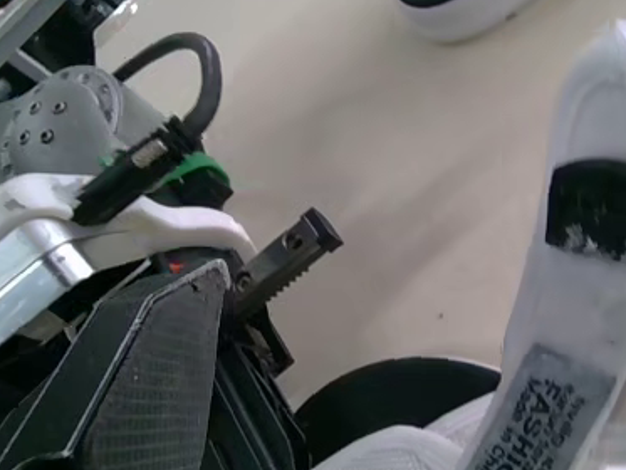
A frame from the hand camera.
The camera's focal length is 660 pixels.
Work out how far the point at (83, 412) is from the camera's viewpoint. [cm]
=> Roughly 6.6 cm from the viewpoint.
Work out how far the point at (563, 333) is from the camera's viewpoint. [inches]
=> Approximately 4.3 in.
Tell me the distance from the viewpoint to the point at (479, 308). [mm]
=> Depth: 216 mm.
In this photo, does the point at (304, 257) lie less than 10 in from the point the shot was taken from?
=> Yes
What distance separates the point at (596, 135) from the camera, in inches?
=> 4.2 in or so.
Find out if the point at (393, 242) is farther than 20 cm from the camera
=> Yes
